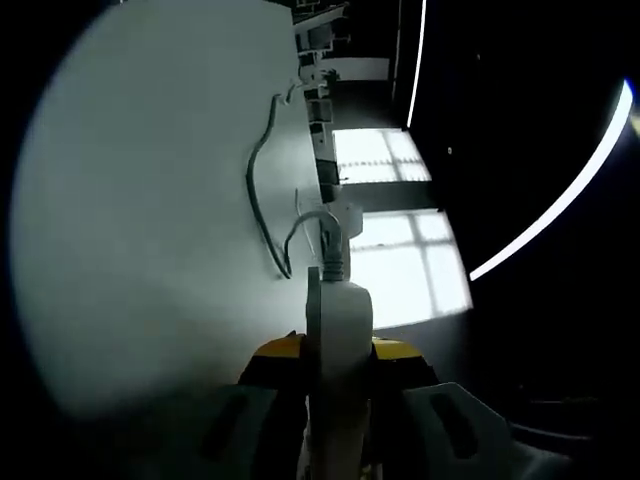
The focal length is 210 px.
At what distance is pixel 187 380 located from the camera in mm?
83

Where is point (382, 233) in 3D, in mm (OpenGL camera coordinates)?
(753, 122, -3216)

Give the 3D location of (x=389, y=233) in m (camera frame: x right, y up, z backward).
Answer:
(0.865, 0.123, -3.209)

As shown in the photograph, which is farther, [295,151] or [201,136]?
[295,151]

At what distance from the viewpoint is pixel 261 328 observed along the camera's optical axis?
220mm

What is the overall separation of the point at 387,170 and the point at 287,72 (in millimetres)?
3612

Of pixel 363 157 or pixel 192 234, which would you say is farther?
pixel 363 157

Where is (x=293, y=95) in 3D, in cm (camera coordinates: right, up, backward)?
(-12.8, 45.9, -53.9)

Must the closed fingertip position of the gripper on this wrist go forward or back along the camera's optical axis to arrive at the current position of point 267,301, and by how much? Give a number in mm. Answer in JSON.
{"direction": "forward", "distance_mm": 131}

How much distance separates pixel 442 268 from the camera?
9.586 feet

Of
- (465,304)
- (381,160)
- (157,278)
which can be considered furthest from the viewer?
(381,160)

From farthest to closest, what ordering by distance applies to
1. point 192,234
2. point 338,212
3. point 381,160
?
1. point 381,160
2. point 338,212
3. point 192,234

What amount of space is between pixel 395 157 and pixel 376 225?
1.68 metres

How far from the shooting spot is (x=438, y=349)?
2.45 meters

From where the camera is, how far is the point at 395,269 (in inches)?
117.29

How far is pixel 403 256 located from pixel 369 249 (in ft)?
1.74

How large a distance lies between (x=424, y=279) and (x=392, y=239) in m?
0.79

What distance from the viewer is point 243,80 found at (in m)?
0.19

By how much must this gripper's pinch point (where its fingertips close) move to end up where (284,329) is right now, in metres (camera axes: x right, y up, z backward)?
(-0.076, -0.089, -0.183)

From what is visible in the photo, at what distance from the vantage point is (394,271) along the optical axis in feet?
9.74

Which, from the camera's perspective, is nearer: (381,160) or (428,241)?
(428,241)

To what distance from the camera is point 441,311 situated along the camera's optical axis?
8.745 ft

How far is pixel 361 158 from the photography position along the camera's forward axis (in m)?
3.91

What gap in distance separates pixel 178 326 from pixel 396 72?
5841 mm

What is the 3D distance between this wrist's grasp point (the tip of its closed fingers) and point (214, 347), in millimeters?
90

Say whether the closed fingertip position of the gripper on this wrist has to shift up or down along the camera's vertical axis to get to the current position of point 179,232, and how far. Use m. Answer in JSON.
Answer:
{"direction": "up", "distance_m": 0.056}

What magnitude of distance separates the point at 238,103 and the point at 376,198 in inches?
133.78
